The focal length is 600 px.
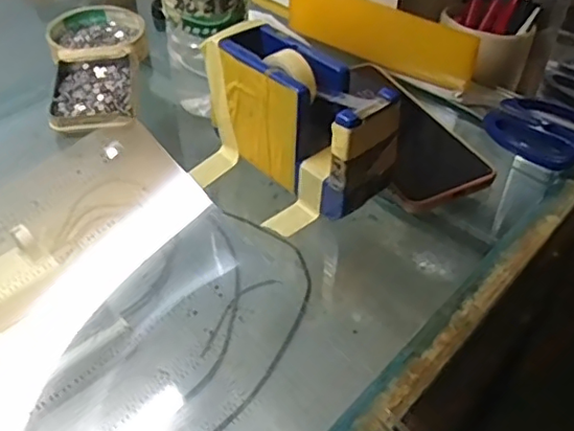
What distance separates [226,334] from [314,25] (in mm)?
299

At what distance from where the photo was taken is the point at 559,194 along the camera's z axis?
1.357ft

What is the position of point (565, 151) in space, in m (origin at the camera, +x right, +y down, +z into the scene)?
(0.209, -0.048, 0.444)

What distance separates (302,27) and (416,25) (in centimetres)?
12.2

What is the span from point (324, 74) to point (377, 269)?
263 mm

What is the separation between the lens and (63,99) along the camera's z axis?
46.9 cm

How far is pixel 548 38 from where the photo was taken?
20.93 inches

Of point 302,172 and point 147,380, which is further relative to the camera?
point 147,380

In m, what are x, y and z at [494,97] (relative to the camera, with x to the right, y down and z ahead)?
(0.170, -0.096, 0.487)

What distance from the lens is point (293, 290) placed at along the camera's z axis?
1.849ft

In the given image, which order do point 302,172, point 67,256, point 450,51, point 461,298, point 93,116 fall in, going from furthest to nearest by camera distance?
point 67,256
point 450,51
point 93,116
point 302,172
point 461,298

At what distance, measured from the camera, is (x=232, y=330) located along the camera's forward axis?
523mm

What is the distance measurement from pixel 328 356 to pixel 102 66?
1.022 ft

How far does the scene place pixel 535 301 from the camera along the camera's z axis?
1330 mm

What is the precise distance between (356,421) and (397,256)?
0.32 meters

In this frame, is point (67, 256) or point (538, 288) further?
point (538, 288)

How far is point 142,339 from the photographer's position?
0.51 metres

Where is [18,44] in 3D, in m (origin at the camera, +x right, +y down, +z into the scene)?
(-0.336, -0.214, 0.767)

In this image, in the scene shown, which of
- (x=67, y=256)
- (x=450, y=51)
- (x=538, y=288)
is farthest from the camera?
(x=538, y=288)

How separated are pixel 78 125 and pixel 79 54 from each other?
0.09 m

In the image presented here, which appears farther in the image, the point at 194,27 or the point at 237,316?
the point at 237,316

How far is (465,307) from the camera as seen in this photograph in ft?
1.12

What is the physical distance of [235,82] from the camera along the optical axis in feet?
1.28
